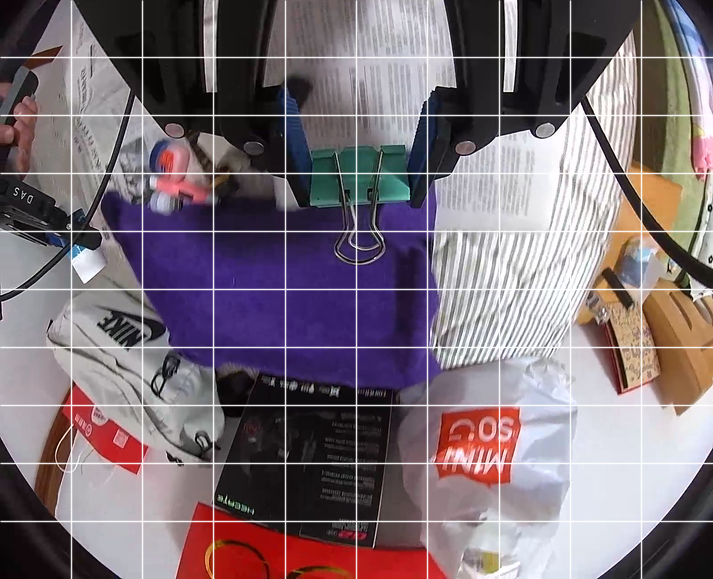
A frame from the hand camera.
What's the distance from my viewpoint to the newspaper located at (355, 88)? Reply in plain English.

From the lens, the newspaper located at (355, 88) is about 15.7cm away.

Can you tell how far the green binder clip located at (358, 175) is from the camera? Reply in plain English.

The estimated depth of the green binder clip located at (358, 175) from the camera is 10.6cm.

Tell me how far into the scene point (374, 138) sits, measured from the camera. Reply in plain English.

From the lens, point (374, 138) is about 17.8cm away.

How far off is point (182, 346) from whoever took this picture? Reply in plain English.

The photo places point (182, 346) at a depth of 32.2cm.

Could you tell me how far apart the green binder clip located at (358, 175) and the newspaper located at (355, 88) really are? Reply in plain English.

The 3D distance between the green binder clip located at (358, 175) and the newspaper located at (355, 88) comes to 10.0cm.

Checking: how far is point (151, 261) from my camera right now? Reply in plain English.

Point (151, 261) lies at roughly 26.9cm from the camera.

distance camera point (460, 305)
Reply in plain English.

The camera is separated from point (460, 305) by 26.2cm.

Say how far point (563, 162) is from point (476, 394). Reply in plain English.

The 3D distance between point (563, 162) and point (476, 394) comes to 24.8cm.

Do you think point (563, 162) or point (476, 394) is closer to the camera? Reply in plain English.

Of point (476, 394) and point (563, 162), the one nearer the lens is point (563, 162).

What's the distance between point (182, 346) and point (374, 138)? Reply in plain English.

In the real scene, point (182, 346) and point (374, 138) are separated by 36.4cm, point to point.

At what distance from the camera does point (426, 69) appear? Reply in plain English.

The estimated depth of point (426, 69) from the camera is 14.2cm.

